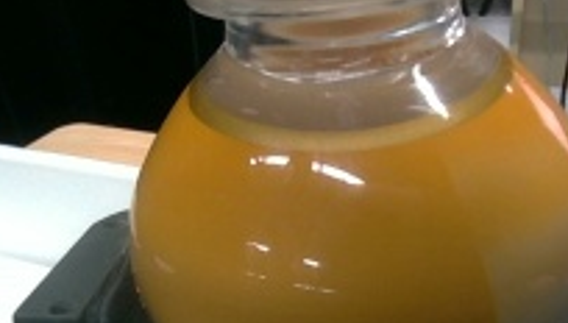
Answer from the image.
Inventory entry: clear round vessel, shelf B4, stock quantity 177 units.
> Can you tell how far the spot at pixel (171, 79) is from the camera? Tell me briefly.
Approximately 156.7cm.
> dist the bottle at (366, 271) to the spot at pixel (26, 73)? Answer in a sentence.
I'd say 160.3cm.
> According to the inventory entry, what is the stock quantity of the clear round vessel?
177 units
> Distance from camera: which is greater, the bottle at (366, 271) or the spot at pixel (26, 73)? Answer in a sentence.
The spot at pixel (26, 73) is the farther one.
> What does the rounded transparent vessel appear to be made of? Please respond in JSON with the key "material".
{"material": "glass or clear plastic"}
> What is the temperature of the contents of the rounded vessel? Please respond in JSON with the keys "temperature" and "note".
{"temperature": null, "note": "The temperature cannot be determined from the photo."}
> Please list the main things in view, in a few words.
Rounded clear vessel, orange liquid, dark base, white surface
